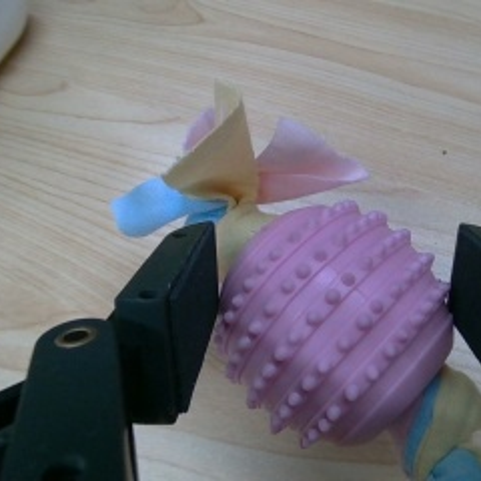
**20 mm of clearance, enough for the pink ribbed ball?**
No.

